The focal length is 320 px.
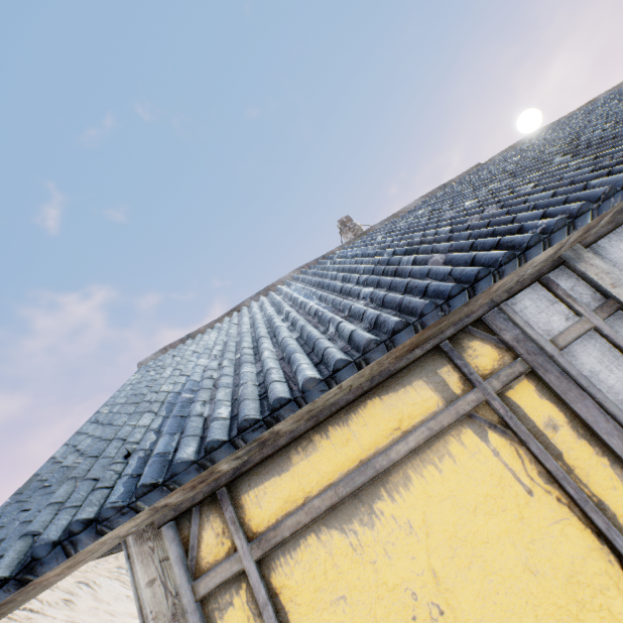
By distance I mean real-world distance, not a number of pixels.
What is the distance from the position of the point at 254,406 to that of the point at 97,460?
4.93 ft

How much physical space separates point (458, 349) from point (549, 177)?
1945 millimetres

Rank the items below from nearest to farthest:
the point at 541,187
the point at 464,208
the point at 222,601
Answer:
the point at 222,601 → the point at 541,187 → the point at 464,208

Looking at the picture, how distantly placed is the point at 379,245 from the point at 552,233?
2.45 metres

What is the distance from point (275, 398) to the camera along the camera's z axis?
5.32ft

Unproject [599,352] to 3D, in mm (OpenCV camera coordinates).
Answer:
(1895, 270, 2097)

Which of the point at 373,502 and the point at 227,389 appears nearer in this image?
the point at 373,502

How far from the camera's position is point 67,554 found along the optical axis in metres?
1.56

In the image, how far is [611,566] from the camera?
1.63 m

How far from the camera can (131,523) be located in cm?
172

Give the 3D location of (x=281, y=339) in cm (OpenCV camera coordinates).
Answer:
(-24, 23, 260)

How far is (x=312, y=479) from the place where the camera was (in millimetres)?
2036

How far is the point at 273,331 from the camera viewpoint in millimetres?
3150

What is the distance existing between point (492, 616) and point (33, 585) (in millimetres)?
2328

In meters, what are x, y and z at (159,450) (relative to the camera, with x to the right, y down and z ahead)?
(-0.85, 0.78, 1.83)

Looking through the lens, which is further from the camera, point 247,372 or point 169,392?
point 169,392

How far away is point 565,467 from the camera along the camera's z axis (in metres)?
1.85

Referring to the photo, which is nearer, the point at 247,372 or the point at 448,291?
the point at 448,291

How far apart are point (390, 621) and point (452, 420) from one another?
1.11 metres

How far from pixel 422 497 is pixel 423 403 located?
55 centimetres

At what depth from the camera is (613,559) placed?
5.39 ft

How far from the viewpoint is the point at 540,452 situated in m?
1.87

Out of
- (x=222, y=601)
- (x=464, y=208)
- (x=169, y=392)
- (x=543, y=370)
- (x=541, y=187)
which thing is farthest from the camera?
(x=464, y=208)
